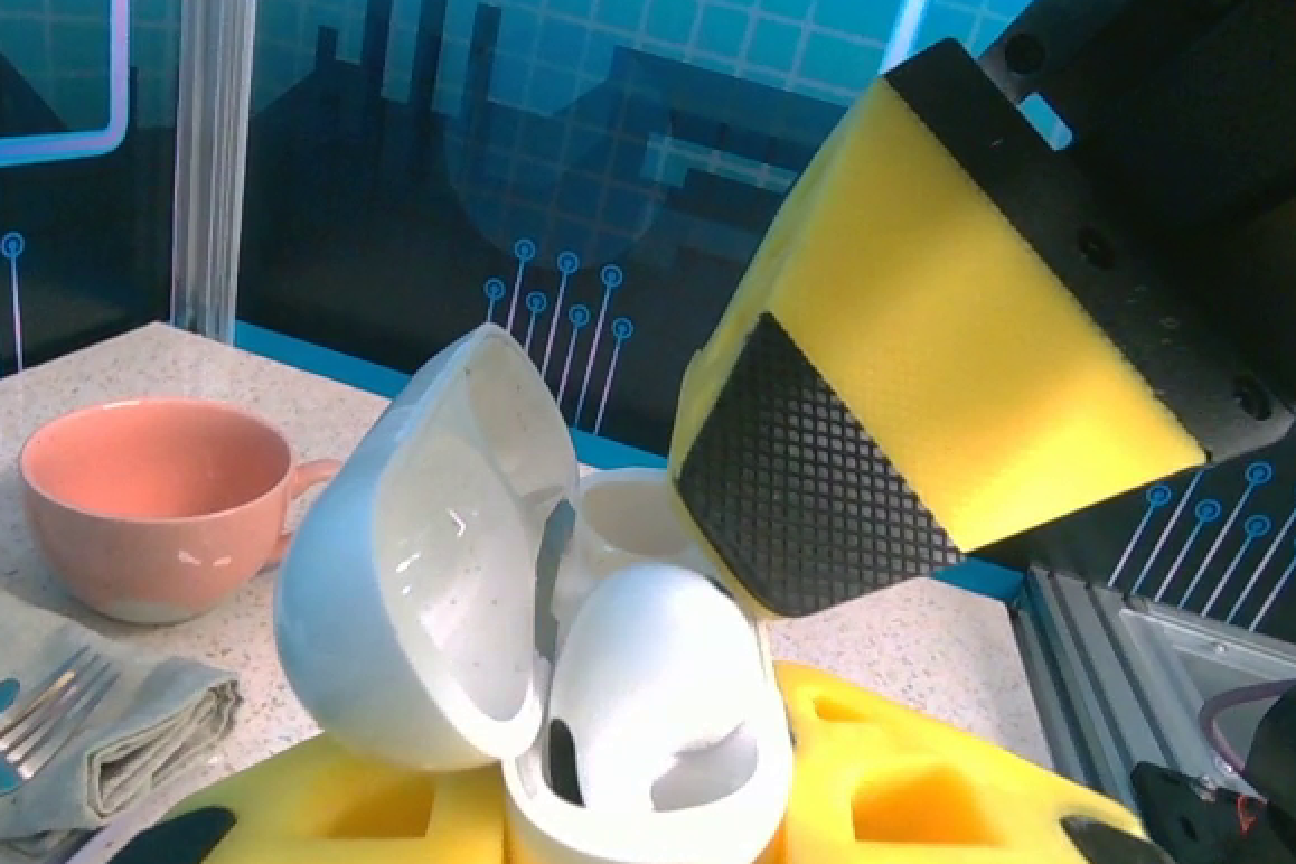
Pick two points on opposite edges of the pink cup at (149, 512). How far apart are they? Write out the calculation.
True span ≈ 11.7 cm
Edge pixels: (95, 607), (213, 401)
Span in the image = √((213 - 95)² + (607 - 401)²) = 237 px
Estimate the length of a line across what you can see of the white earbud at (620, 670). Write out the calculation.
True span ≈ 1.4 cm
Edge pixels: (571, 621), (698, 748)
Span in the image = √((698 - 571)² + (748 - 621)²) = 180 px
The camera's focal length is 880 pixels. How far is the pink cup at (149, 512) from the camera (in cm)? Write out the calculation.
Distance = focal length · true span / span in the image = 880 · 11.7 / 237 = 43.4 cm
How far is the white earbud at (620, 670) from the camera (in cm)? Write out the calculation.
Distance = focal length · true span / span in the image = 880 · 1.4 / 180 = 6.8 cm
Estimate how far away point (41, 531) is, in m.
0.380
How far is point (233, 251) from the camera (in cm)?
73.8
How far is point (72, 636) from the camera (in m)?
0.364
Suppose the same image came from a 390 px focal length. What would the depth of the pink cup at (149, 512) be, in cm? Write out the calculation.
Distance = focal length · true span / span in the image = 390 · 11.7 / 237 = 19.3 cm
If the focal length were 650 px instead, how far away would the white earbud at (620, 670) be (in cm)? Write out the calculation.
Distance = focal length · true span / span in the image = 650 · 1.4 / 180 = 5.1 cm
